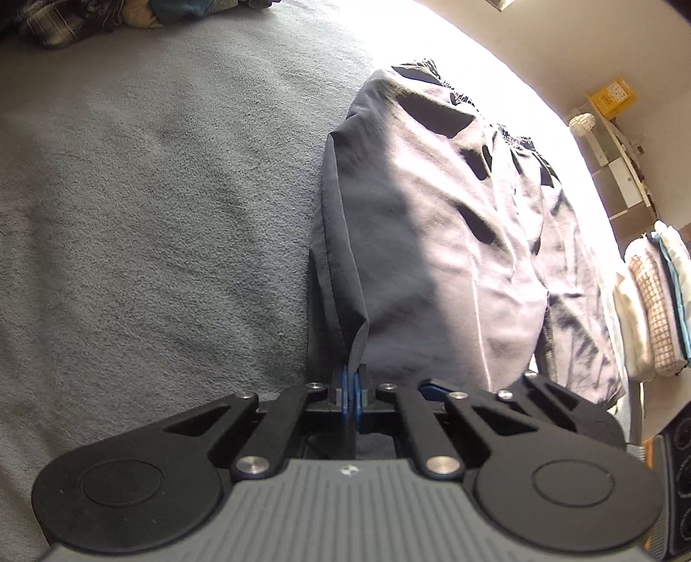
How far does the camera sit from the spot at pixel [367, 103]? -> The depth is 26.9 cm.
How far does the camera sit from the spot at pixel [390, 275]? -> The depth is 23.8 cm.
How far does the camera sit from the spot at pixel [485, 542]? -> The depth is 3.7 cm.
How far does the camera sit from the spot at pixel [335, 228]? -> The depth is 20.7 cm.
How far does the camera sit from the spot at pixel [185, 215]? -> The depth is 18.3 cm.
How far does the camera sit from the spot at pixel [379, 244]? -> The depth is 24.3 cm.
